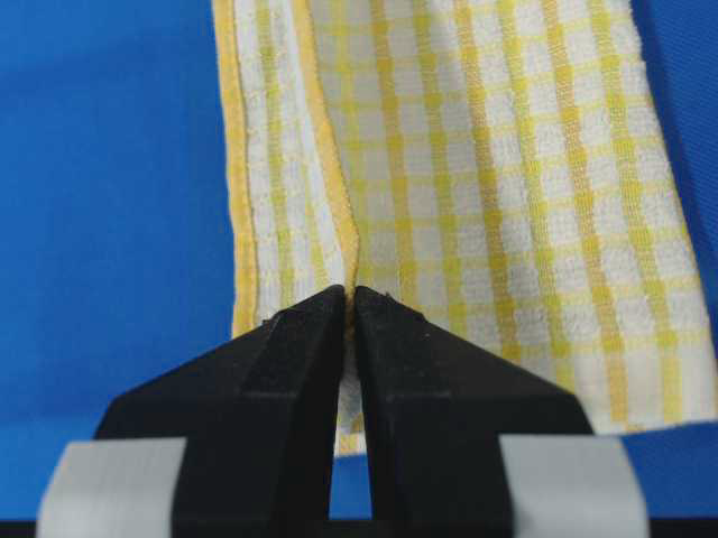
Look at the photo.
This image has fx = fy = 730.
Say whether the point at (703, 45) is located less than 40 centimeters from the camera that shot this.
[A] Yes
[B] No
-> A
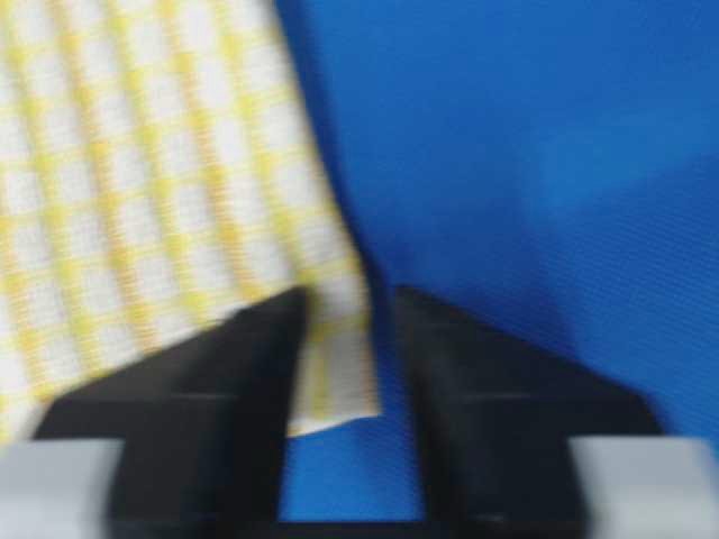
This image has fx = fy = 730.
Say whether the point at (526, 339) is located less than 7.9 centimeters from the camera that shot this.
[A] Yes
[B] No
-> B
